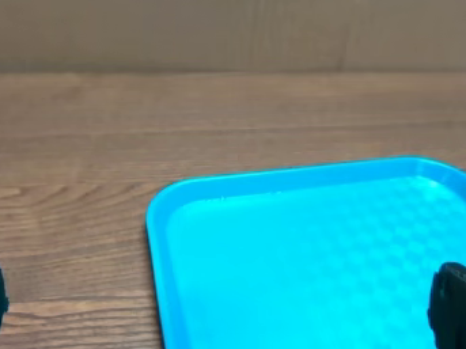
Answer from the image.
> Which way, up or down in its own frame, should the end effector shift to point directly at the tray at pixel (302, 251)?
Down
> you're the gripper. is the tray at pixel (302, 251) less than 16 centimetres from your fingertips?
No
